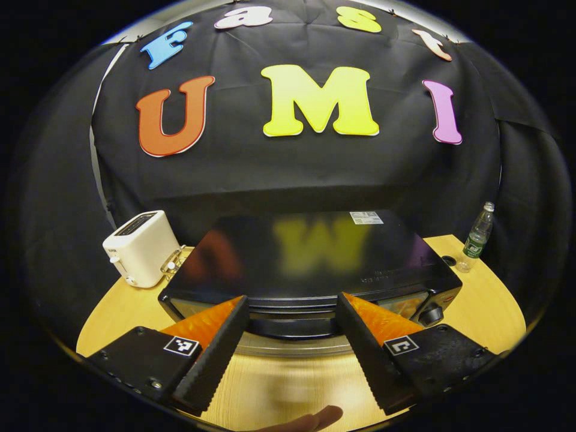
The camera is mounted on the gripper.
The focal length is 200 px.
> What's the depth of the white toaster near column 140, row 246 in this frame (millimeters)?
Close to 335 mm.
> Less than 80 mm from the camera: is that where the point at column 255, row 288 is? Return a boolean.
false
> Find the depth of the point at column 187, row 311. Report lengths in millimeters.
About 149 mm.
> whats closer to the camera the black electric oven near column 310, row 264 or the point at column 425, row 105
Going with the black electric oven near column 310, row 264.
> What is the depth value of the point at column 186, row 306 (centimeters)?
The depth is 14.4 cm.
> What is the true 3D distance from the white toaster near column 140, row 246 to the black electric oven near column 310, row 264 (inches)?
Somewhere around 15.3 in.
